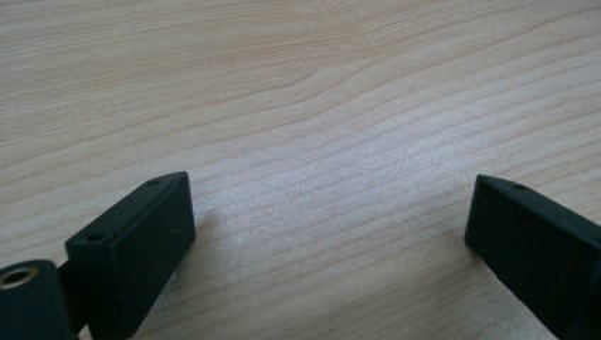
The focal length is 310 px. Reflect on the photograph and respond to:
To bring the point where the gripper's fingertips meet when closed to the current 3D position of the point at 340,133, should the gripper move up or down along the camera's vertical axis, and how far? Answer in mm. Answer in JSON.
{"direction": "up", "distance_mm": 22}

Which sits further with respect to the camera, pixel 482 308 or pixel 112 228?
pixel 482 308

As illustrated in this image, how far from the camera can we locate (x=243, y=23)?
0.483 ft

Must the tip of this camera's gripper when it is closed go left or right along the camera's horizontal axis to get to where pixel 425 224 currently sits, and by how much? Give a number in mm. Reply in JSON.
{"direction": "right", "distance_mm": 35}

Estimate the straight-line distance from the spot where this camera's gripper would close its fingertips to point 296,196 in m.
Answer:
0.011

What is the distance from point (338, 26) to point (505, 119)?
85 millimetres

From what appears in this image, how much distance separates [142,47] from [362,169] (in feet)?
0.372

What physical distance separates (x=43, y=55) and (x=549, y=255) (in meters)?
0.196

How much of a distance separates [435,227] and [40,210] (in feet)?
0.460

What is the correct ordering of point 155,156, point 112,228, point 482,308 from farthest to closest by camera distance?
point 155,156, point 482,308, point 112,228

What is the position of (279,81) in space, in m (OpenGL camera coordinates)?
(-0.009, 0.038, -0.133)

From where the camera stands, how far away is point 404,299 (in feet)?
0.321

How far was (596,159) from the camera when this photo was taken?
4.63 inches

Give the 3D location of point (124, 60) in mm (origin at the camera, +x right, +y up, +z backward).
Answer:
(-79, 49, -137)

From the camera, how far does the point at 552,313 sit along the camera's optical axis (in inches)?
2.48

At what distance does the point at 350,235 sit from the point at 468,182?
0.163ft

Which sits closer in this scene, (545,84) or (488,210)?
(488,210)

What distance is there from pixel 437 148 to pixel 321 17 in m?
0.084

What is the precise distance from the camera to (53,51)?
13.9 cm

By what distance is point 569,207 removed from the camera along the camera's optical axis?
0.110m

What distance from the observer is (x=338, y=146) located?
0.394 feet

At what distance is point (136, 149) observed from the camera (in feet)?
0.389

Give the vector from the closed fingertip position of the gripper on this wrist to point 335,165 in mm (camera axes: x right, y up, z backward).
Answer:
(4, 9, -4)

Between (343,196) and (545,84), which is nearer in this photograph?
(343,196)

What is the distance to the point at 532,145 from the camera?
0.396 ft

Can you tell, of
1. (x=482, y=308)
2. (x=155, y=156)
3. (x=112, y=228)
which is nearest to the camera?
(x=112, y=228)

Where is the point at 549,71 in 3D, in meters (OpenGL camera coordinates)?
(0.111, 0.044, -0.136)
